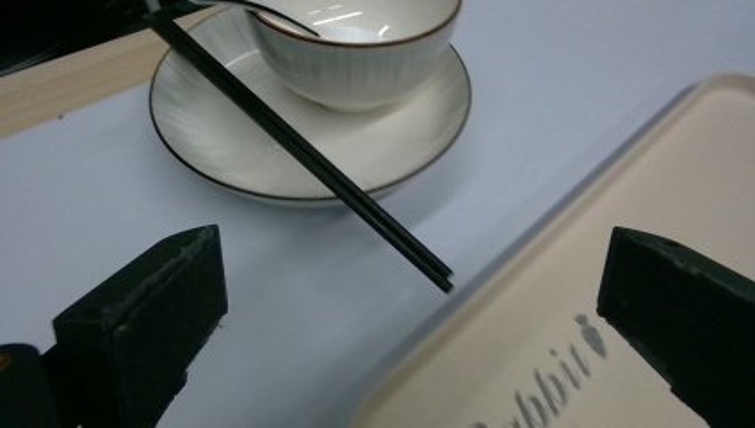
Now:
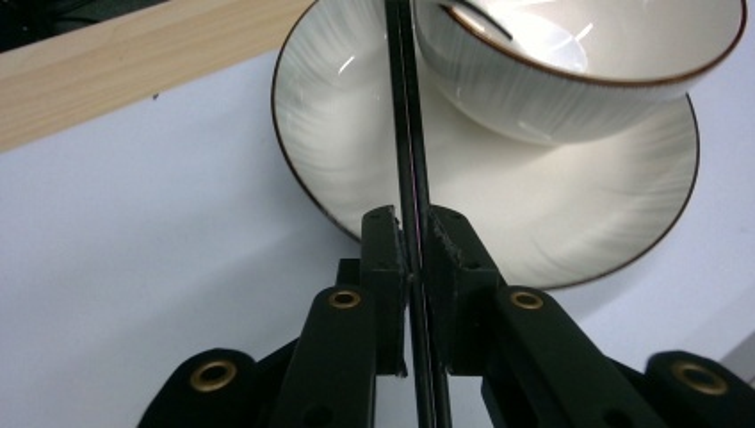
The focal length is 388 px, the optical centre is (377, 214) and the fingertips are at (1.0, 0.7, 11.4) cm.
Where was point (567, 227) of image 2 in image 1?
[389, 167]
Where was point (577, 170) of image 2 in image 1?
[400, 130]
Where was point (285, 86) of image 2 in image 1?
[162, 90]
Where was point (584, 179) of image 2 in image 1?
[404, 135]
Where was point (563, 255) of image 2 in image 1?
[382, 184]
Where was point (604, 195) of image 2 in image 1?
[417, 143]
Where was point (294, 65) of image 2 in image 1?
[172, 77]
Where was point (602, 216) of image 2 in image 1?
[414, 156]
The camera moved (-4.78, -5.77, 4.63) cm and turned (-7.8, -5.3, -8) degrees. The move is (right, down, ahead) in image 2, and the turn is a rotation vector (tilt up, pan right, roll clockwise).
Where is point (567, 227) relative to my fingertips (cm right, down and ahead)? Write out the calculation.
Same point in image 1: (389, 167)
Lens distortion: small
Corrected for the turn = (389, 167) rotated by (7.8, 5.3, 8) degrees = (436, 116)
Parallax in x = 436 - 567 = -131 px
Pixels from centre = 436 - 377 = 59 px
Depth = (focal length × move right - pixels from centre × move ahead) / parallax = (388 × (-4.78) - 59 × 4.63) / (-131) = (-1854.64 - 273.17) / (-131) = -2127.81 / (-131) = 16.2 cm
Right of the camera = (x - centre x) × depth / focal length = (567 - 377) × 16.2 / 388 = 7.9 cm
Down from the camera = (y - centre y) × depth / focal length = (227 - 214) × 16.2 / 388 = 0.5 cm
From the fingertips = (right, down, depth) - fingertips = (7.9, 0.5, 16.2) - (1.0, 0.7, 11.4) = (6.9, -0.2, 4.8) cm
If I closed now, would that point be between the fingertips? no
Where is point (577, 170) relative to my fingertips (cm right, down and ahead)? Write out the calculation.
Same point in image 1: (400, 130)
Lens distortion: small
Corrected for the turn = (400, 130) rotated by (7.8, 5.3, 8) degrees = (454, 78)
Parallax in x = 454 - 577 = -123 px
Pixels from centre = 454 - 377 = 77 px
Depth = (focal length × move right - pixels from centre × move ahead) / parallax = (388 × (-4.78) - 77 × 4.63) / (-123) = (-1854.64 - 356.51) / (-123) = -2211.15 / (-123) = 18.0 cm
Right of the camera = (x - centre x) × depth / focal length = (577 - 377) × 18.0 / 388 = 9.3 cm
Down from the camera = (y - centre y) × depth / focal length = (170 - 214) × 18.0 / 388 = -2.0 cm
From the fingertips = (right, down, depth) - fingertips = (9.3, -2.0, 18.0) - (1.0, 0.7, 11.4) = (8.3, -2.7, 6.6) cm
If I closed now, would that point be between the fingertips? no
